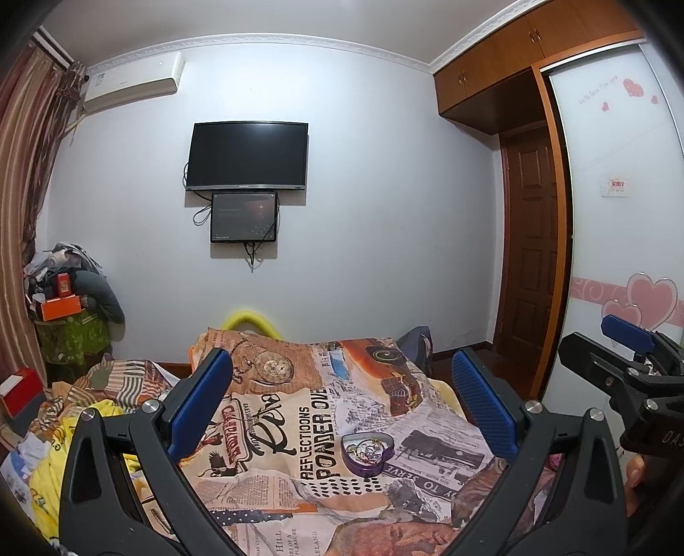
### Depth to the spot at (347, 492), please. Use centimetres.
I'd estimate 31.5 centimetres.

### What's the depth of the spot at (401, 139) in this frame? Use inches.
Estimated at 66.5 inches.

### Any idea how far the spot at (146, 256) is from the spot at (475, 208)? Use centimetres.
247.1 centimetres or so.

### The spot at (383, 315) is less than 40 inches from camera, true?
No.

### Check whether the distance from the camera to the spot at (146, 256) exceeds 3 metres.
No.

